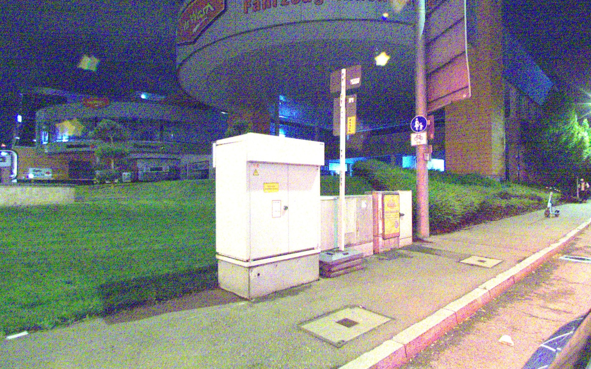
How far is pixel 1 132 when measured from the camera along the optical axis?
4915 centimetres

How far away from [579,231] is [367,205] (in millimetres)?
7563

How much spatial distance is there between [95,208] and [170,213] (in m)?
1.48

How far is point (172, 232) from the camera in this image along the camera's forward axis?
240 inches

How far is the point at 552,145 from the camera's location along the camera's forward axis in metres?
29.5

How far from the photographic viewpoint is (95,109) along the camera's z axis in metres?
46.5

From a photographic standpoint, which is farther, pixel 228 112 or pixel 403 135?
pixel 228 112

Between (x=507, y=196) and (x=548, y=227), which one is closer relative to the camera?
(x=548, y=227)

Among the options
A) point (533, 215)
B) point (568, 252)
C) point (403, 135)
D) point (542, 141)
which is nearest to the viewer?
point (568, 252)

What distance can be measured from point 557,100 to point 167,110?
1838 inches

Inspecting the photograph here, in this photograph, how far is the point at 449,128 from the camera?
2637 centimetres

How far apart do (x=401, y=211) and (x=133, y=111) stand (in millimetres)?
48743

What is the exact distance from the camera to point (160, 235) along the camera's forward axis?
5.85 meters

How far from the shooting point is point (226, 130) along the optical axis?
13417 millimetres

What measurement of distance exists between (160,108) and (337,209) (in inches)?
1924

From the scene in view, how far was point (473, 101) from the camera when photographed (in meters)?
25.1

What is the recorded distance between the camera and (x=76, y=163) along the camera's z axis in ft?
184

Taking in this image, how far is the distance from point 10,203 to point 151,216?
8.44ft

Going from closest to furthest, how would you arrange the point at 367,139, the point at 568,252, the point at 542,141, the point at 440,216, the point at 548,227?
the point at 568,252 → the point at 440,216 → the point at 548,227 → the point at 542,141 → the point at 367,139

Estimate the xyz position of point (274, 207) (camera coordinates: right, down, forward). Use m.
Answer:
(-0.26, 0.28, 4.15)

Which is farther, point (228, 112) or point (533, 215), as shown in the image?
point (228, 112)

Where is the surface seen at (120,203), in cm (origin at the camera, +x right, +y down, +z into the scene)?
(-399, 42, 742)

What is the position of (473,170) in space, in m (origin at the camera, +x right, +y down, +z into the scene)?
(13.29, -0.98, 25.19)
